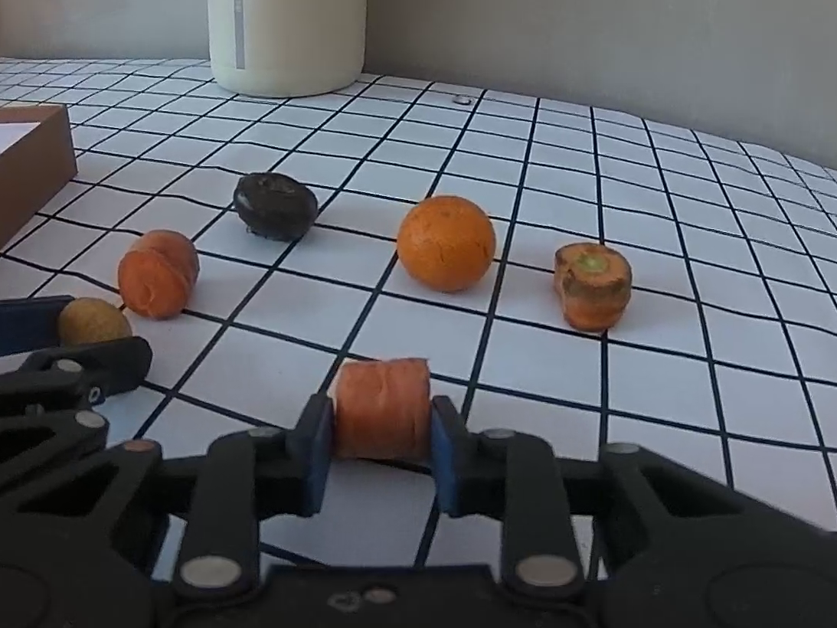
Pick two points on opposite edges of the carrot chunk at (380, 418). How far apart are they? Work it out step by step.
Actual size ≈ 2.5 cm
Endpoints: (380, 360), (380, 459)
Apparent size = 459 - 360 = 99 px
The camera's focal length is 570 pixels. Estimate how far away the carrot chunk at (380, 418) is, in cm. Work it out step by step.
Depth = focal length · actual size / apparent size = 570 · 2.5 / 99 = 14.4 cm
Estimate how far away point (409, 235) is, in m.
0.226
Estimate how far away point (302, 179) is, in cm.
31.7
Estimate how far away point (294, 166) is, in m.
0.329
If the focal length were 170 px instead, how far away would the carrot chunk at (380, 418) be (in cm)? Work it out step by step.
Depth = focal length · actual size / apparent size = 170 · 2.5 / 99 = 4.3 cm
